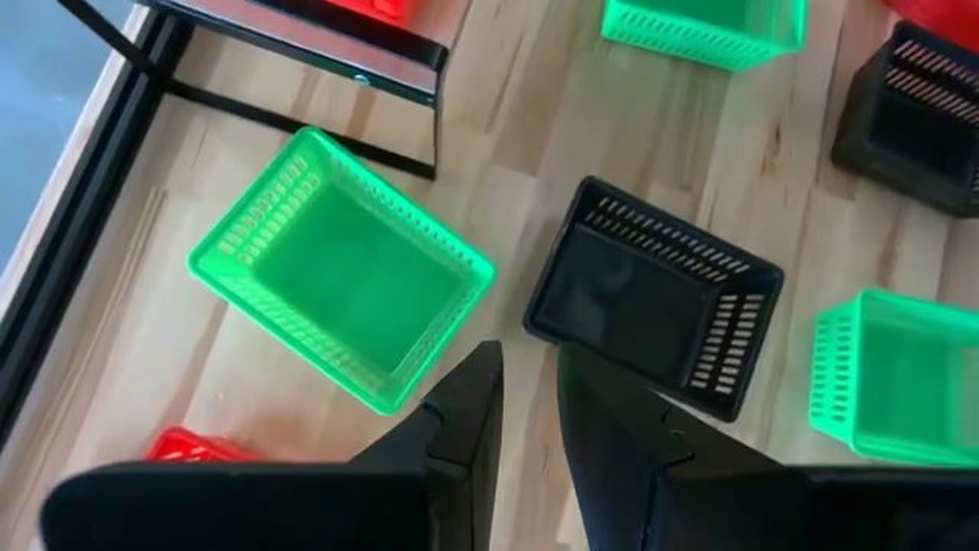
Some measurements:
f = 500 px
Query: How far away is the black basket at (653, 293) from the hand's fingertips?
Result: Estimated at 295 millimetres.
Query: How far away is the green basket at (358, 280) from the hand's fingertips?
Result: Estimated at 265 millimetres.
Query: How far away is the red basket at (181, 446) from the hand's fingertips?
Result: Estimated at 308 millimetres.
